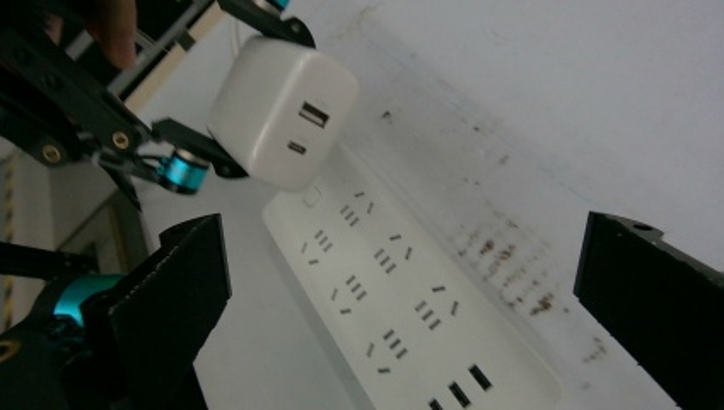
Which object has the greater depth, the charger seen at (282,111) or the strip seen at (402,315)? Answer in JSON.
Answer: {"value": "strip"}
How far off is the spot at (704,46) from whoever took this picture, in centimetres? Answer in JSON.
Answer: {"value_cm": 21.7}
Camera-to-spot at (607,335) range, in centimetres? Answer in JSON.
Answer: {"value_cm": 19.3}
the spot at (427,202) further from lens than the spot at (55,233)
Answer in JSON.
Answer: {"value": false}
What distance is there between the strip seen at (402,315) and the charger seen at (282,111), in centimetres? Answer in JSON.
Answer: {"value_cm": 14.2}
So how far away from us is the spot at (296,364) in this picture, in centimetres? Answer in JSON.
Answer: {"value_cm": 26.7}
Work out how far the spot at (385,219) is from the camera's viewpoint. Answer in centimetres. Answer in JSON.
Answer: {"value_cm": 24.1}
